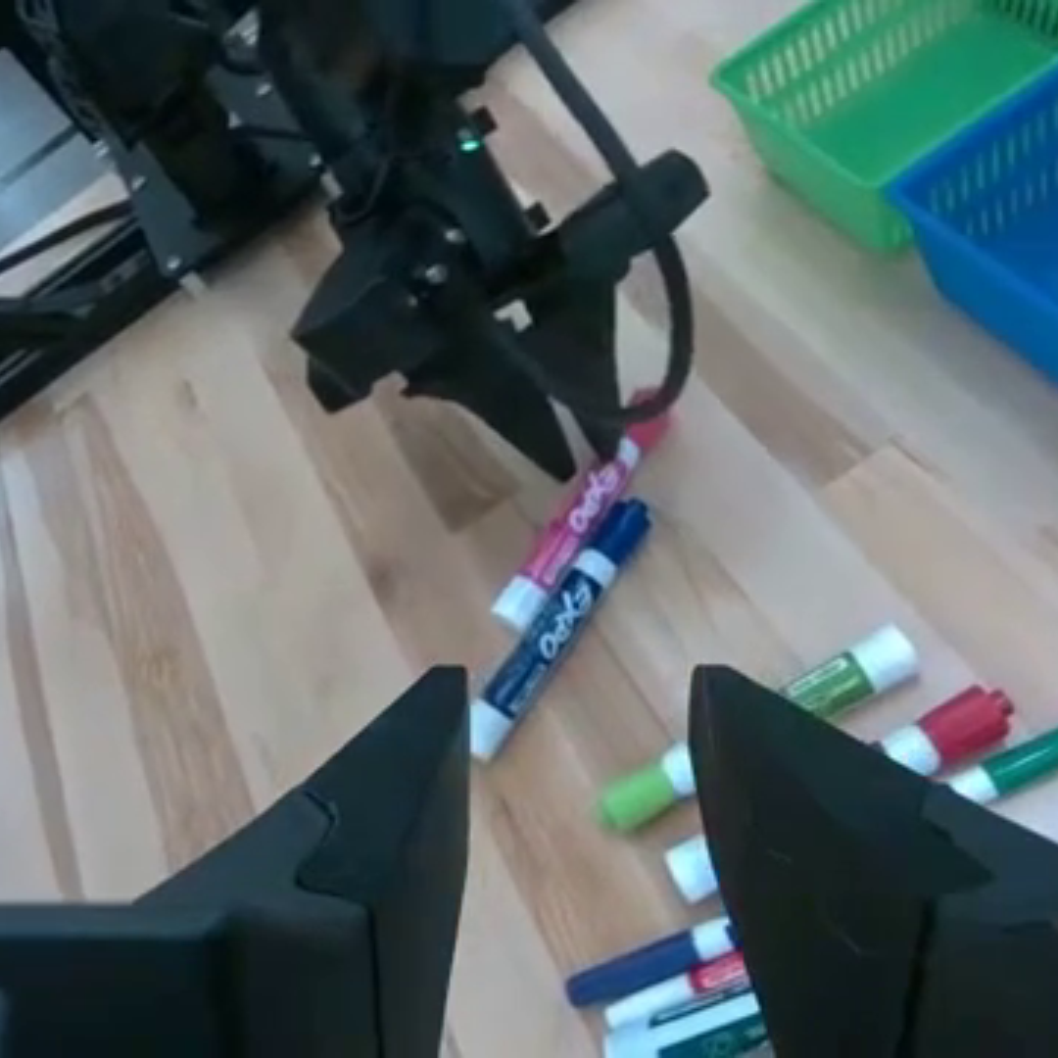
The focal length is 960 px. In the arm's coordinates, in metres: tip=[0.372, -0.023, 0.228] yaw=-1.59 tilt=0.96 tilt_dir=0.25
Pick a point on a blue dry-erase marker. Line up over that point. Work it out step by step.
Blue dry-erase marker: at (521, 677)
Where the gripper would land: (798, 963)
Offset right in the image ~ -0.086 m
Offset up in the image ~ 0.104 m
Image right, in the arm's axes = (cos(yaw), sin(yaw)) = (cos(-1.59), sin(-1.59)) = (-0.019, -1.000)
Image up, in the arm's axes = (-sin(yaw), cos(yaw)) = (1.000, -0.019)
Move = offset right * image right + offset up * image up = -0.086 * (-0.019, -1.000) + 0.104 * (1.000, -0.019) = (0.106, 0.084) m
Goal = tip + move = (0.372, -0.023) + (0.106, 0.084) = (0.478, 0.061) m
Distance to move = sqrt(0.106**2 + 0.084**2) = 0.135 m
Lined up before moving (within 0.02 m)? 0.135 >= 0.02, so no
